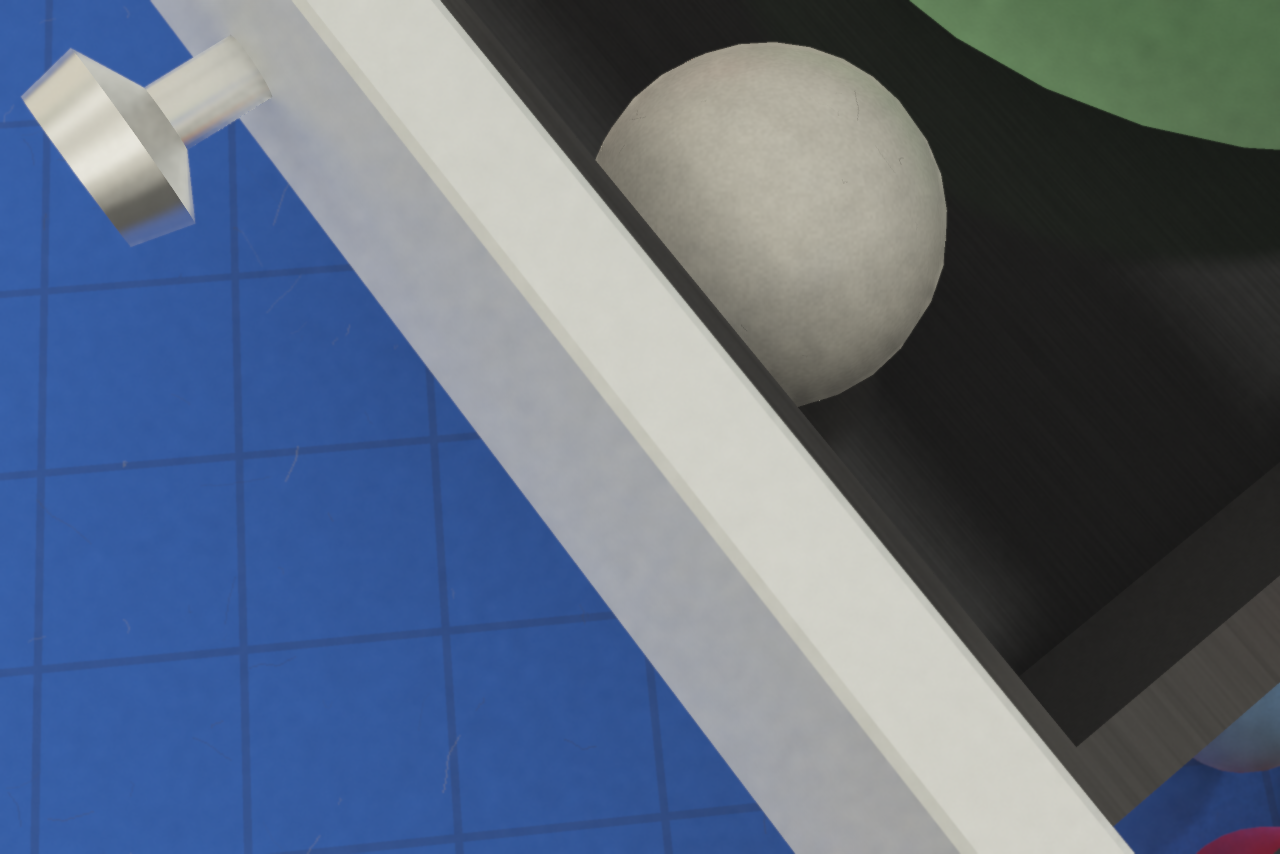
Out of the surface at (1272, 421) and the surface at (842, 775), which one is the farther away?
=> surface at (1272, 421)
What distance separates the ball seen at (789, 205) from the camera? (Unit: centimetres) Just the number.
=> 19.1
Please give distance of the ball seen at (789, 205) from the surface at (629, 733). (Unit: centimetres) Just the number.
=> 19.8
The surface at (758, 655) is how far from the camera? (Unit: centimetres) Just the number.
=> 14.3
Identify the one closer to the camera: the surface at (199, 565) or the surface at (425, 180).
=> surface at (425, 180)
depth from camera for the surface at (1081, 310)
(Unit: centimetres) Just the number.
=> 24.9
